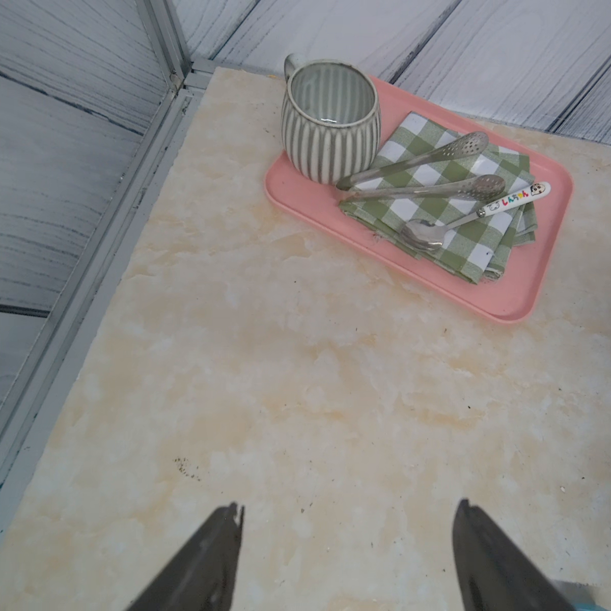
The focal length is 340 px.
### Would pushing the spoon at (x=467, y=145) to the left, as seen from the camera, move it toward the striped mug at (x=335, y=90)?
yes

### If the spoon at (x=467, y=145) were nudged slightly to the left in the image, would the gap between it and the striped mug at (x=335, y=90) in the photo shrink?
yes

